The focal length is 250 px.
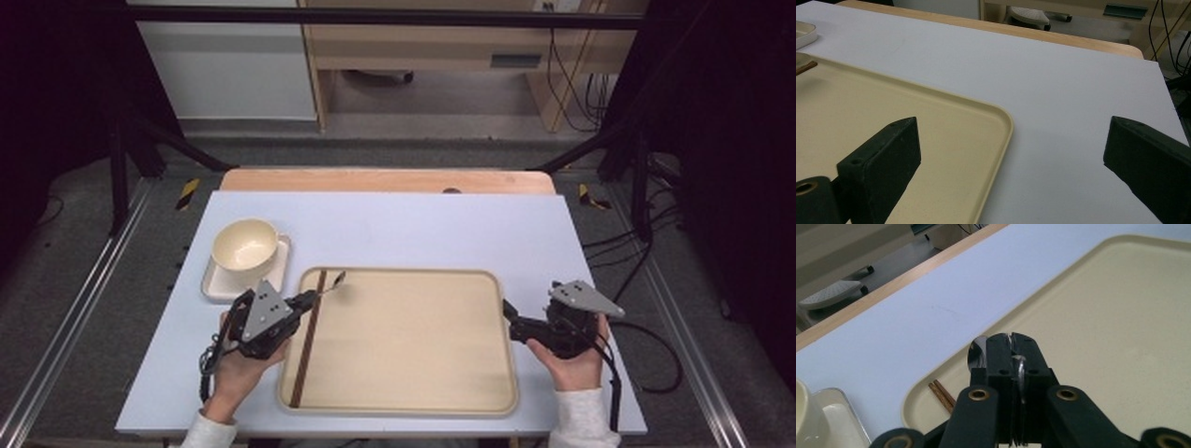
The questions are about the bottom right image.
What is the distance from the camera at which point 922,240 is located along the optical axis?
7.314 ft

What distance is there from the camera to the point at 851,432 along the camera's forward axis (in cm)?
22.3

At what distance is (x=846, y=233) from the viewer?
1.190 metres

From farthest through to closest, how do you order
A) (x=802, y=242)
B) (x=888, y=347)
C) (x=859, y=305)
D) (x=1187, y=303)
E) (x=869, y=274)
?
(x=869, y=274) → (x=802, y=242) → (x=859, y=305) → (x=888, y=347) → (x=1187, y=303)

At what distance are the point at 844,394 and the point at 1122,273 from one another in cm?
34.4

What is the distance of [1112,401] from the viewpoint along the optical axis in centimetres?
20.0

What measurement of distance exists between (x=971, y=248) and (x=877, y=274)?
170.8cm

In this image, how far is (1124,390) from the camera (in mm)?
205

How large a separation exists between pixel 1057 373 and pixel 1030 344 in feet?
0.467

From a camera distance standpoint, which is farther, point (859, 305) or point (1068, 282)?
point (859, 305)

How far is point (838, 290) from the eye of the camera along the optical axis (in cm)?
161.9

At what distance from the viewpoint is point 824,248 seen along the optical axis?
1154mm

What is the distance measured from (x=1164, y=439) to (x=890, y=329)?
329 millimetres

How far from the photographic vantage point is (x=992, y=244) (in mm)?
461

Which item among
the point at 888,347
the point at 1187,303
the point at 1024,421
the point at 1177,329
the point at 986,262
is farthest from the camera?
the point at 986,262

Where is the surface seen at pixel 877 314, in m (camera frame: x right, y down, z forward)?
(-0.173, -0.031, 0.367)

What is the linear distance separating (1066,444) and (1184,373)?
0.654 ft

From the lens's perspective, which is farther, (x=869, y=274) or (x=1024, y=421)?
(x=869, y=274)

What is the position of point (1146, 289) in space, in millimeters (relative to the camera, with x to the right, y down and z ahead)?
(170, -52, 288)

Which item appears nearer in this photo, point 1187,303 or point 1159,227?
point 1187,303

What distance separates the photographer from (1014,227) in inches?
19.50

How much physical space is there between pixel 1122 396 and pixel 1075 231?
0.322 m

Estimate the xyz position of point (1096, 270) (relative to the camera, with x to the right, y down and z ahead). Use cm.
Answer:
(13.3, -8.4, 33.2)
